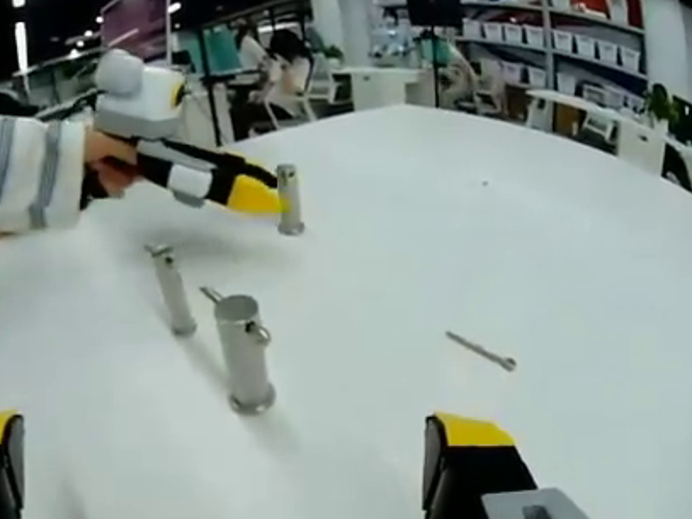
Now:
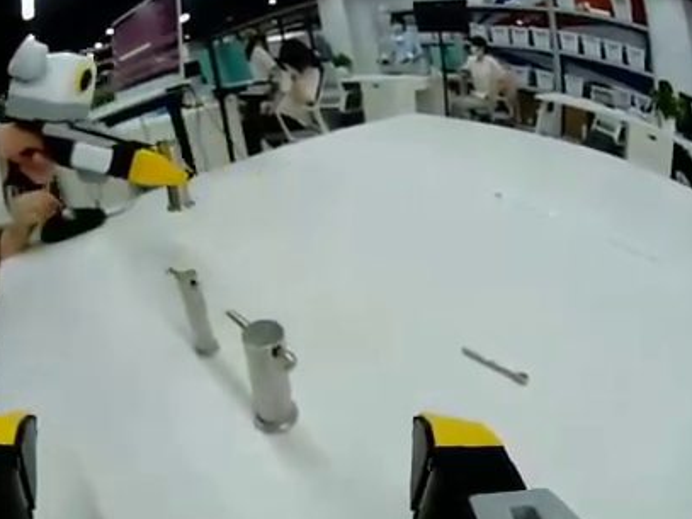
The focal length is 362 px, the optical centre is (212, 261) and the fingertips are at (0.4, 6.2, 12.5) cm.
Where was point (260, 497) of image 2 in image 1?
[236, 481]
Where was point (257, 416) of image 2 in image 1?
[233, 397]
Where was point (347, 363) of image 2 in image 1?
[328, 345]
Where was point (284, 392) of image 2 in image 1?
[261, 372]
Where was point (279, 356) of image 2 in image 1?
[253, 332]
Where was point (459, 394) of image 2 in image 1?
[442, 379]
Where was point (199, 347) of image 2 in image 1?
[176, 328]
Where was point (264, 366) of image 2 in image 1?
[238, 344]
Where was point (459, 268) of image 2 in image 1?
[444, 253]
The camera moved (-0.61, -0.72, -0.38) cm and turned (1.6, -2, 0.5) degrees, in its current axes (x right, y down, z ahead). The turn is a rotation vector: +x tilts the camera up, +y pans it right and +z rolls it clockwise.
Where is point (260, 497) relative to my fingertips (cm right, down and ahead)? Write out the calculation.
In image 1: (236, 481)
Lens distortion: too large to triangulate
Estimated depth ≈ 14.4 cm
Right of the camera ≈ 2.3 cm
Down from the camera ≈ 11.2 cm
Offset = (right, down, depth) - fingertips = (2.3, 11.2, 14.4) - (0.4, 6.2, 12.5) = (1.9, 5.0, 1.9) cm
If I closed now, would that point be between the fingertips? no
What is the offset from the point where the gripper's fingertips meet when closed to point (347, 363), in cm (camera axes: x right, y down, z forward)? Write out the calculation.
In image 1: (328, 345)
Lens distortion: small
Corrected for the turn = (328, 345) rotated by (-1.6, 2, -0.5) degrees = (344, 356)
Shift in y = 356 - 363 = -7 px, too small to triangulate
Estimated depth ≈ 20.9 cm
Right of the camera ≈ 8.4 cm
Down from the camera ≈ 6.4 cm
Offset = (right, down, depth) - fingertips = (8.4, 6.4, 20.9) - (0.4, 6.2, 12.5) = (8.0, 0.2, 8.4) cm
If I closed now, would that point be between the fingertips? no
